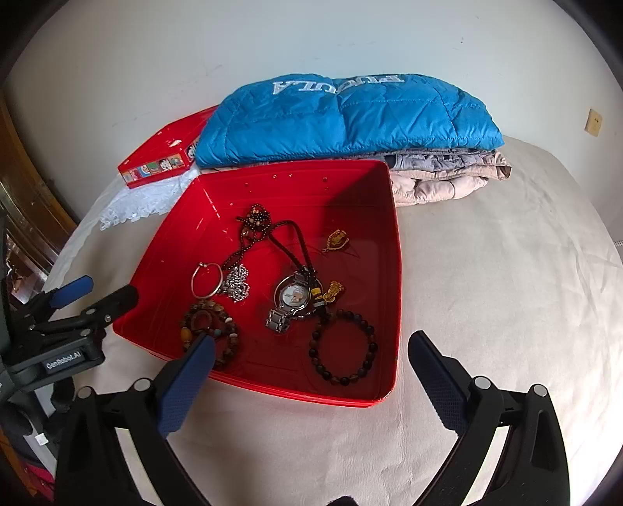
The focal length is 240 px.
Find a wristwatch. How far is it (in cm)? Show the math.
Pixel: (293, 296)
Edges: (270, 328), (304, 277)
Span in the image = sqrt((304 - 270)^2 + (328 - 277)^2) = 61 px
Real span: about 5.9 cm
Distance = focal length * real span / span in the image = 240 * 5.9 / 61 = 23.2 cm
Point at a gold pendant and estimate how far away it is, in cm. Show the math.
Pixel: (338, 239)
Edges: (325, 248), (346, 234)
Span in the image = sqrt((346 - 325)^2 + (248 - 234)^2) = 25 px
Real span: about 2.8 cm
Distance = focal length * real span / span in the image = 240 * 2.8 / 25 = 26.9 cm
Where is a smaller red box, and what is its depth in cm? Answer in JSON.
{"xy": [167, 153], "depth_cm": 36.8}
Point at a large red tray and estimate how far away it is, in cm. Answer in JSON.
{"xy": [325, 197], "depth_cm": 29.4}
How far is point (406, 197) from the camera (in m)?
0.27
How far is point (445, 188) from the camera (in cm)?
26.0
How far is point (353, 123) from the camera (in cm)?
26.5
